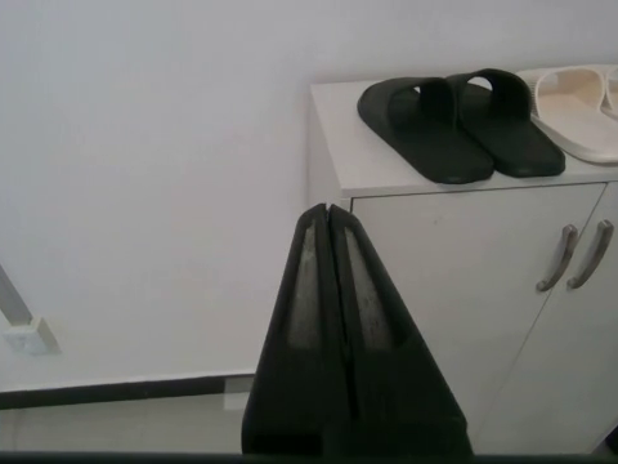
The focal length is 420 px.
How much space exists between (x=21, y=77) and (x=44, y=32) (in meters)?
0.058

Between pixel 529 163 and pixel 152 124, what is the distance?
389 mm

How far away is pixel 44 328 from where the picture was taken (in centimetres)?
64.7

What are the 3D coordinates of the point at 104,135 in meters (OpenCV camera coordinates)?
(-0.239, -0.112, 0.481)

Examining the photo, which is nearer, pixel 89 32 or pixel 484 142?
pixel 484 142

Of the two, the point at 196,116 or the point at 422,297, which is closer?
the point at 422,297

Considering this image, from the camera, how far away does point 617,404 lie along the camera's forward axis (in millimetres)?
561

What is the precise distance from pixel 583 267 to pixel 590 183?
0.313ft

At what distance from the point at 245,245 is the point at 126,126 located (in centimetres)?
22.2

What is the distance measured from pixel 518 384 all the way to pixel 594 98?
0.327 metres

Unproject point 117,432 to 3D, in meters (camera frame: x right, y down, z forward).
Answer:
(-0.354, 0.369, 0.750)

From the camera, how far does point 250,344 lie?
74.0cm

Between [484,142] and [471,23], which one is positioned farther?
[471,23]

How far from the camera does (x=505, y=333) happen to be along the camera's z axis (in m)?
0.432

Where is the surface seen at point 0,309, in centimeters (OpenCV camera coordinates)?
(-45.9, 11.6, 59.8)

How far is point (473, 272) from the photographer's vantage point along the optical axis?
0.363 metres

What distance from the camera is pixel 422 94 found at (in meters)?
0.372

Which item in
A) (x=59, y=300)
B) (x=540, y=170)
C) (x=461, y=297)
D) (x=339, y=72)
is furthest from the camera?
(x=59, y=300)

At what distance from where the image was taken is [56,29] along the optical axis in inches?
16.21

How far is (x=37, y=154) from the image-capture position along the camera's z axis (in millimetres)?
483

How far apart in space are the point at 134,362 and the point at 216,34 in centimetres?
57.4

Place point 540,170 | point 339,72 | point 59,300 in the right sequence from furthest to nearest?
point 59,300, point 339,72, point 540,170

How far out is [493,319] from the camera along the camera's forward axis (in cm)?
41.2
